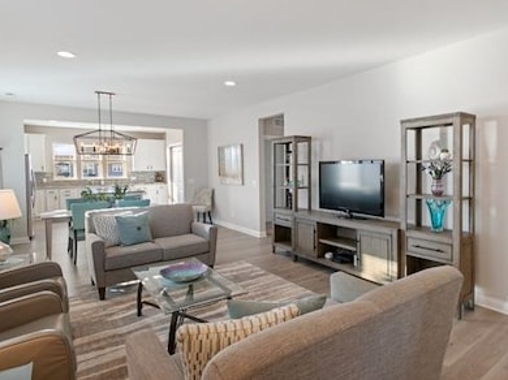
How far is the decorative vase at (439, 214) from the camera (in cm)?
332.4
